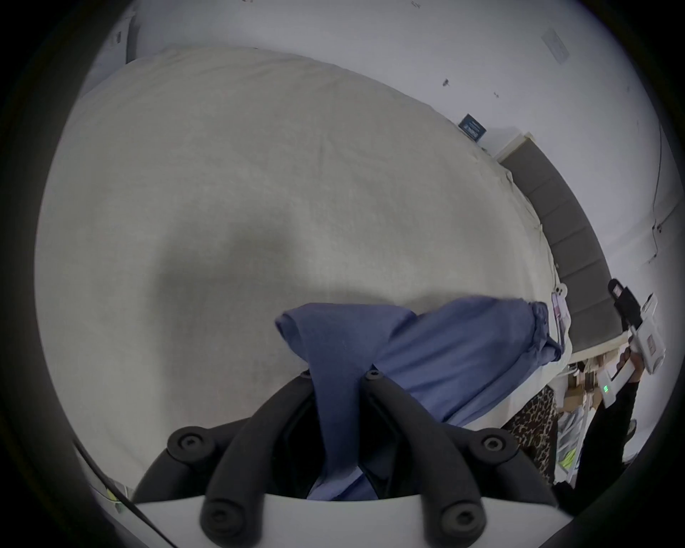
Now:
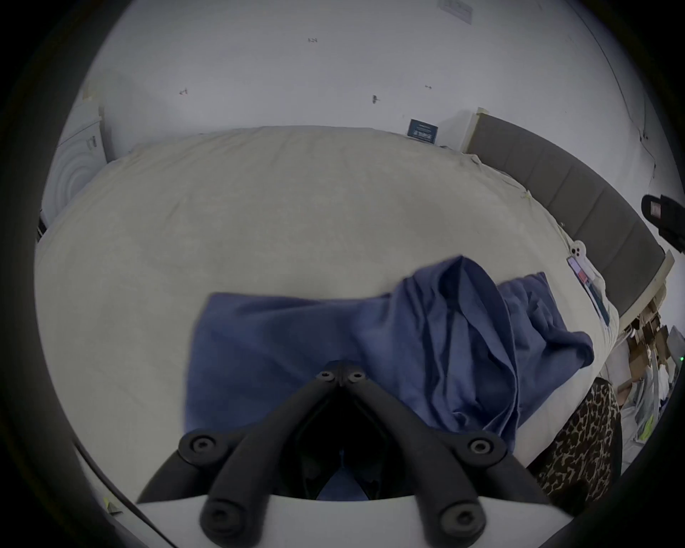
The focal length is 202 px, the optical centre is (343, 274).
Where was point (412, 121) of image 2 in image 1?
[468, 116]
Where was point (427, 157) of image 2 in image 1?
[482, 166]
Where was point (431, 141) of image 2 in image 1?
[476, 140]
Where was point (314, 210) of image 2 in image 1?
[448, 216]
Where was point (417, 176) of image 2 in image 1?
[483, 193]
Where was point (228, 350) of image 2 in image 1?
[443, 333]
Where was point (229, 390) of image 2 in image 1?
[446, 360]
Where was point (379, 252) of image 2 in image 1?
[482, 266]
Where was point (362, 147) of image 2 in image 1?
[442, 139]
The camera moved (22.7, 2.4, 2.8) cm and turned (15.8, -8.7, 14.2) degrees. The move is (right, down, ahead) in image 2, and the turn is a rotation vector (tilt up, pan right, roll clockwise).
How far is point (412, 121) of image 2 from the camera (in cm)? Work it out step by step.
In image 1: (468, 116)
Lens distortion: too large to triangulate
Depth ≈ 84.3 cm
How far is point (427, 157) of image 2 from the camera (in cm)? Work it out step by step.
In image 1: (482, 166)
Lens distortion: too large to triangulate
Depth ≈ 56.7 cm
